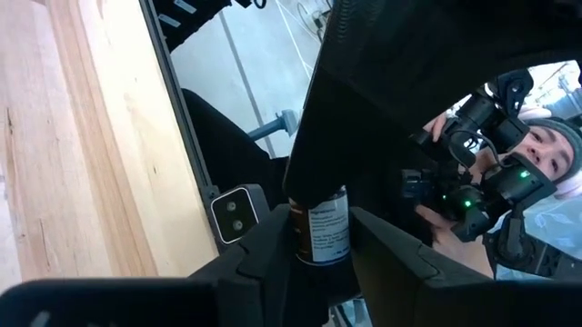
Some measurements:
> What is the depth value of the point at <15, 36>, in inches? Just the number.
7.9
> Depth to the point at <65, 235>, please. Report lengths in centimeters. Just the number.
17.7
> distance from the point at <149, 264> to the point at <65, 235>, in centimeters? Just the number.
5.7
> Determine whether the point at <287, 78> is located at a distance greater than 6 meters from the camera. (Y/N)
N
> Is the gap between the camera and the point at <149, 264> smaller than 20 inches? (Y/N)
Y
